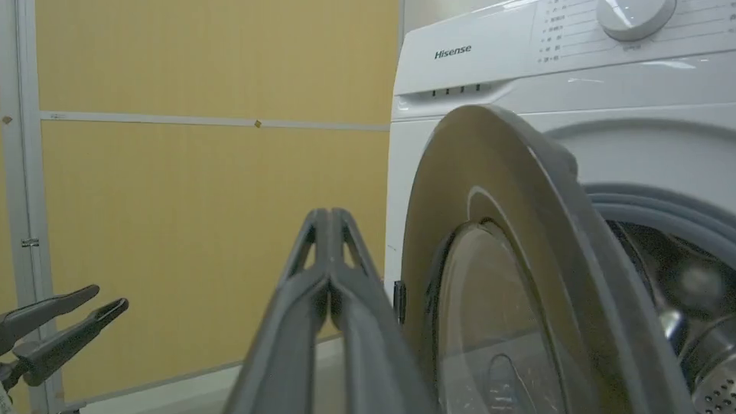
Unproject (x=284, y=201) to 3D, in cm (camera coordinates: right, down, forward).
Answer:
(-24.9, -1.6, 108.6)

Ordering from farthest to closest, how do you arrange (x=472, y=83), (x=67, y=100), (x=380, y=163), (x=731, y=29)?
(x=380, y=163) > (x=67, y=100) > (x=472, y=83) > (x=731, y=29)

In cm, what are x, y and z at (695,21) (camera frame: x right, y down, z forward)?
(26.3, -15.0, 31.5)

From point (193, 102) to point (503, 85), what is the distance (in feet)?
2.50

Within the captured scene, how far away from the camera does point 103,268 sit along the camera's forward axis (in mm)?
820

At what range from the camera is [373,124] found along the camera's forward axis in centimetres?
125.9

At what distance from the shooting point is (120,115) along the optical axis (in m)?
0.81

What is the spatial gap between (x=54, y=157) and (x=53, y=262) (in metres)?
0.24

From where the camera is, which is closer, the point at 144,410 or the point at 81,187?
the point at 81,187

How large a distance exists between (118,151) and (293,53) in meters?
0.54

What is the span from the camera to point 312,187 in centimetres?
113.8

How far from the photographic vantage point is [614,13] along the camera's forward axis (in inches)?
13.67

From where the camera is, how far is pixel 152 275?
2.923 ft

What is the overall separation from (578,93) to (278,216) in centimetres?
85.5

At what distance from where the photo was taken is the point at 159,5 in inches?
32.55

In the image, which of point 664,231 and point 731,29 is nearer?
point 731,29

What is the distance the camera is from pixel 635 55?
13.50 inches

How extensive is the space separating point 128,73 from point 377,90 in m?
0.75

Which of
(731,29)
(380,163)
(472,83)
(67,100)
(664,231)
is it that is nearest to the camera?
(731,29)

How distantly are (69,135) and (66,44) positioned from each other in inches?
7.90

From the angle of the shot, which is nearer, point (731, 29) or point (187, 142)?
point (731, 29)

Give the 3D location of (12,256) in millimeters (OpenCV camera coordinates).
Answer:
(-798, 114, 735)

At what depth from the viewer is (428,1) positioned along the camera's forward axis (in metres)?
1.22
